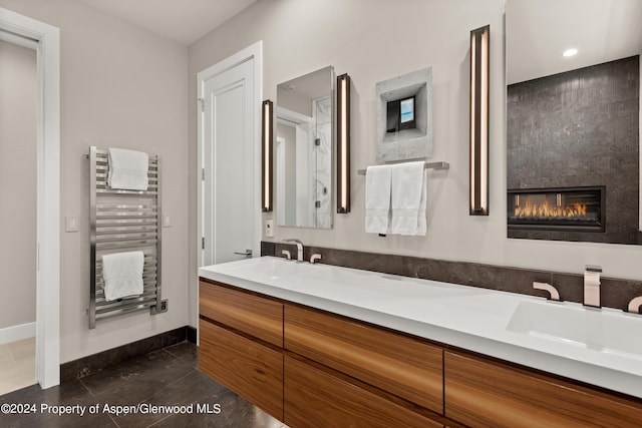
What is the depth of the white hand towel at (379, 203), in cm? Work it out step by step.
Endpoints: (378, 165), (376, 233)
Actual span: about 35.2 cm
Span in pixels = sqrt((378 - 376)^2 + (233 - 165)^2) = 68 px
Focal length: about 320 px
Depth = focal length * actual span / span in pixels = 320 * 35.2 / 68 = 165.6 cm
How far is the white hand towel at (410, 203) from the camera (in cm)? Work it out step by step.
Endpoints: (409, 162), (408, 235)
Actual span: about 35.4 cm
Span in pixels = sqrt((409 - 408)^2 + (235 - 162)^2) = 73 px
Depth = focal length * actual span / span in pixels = 320 * 35.4 / 73 = 155.2 cm
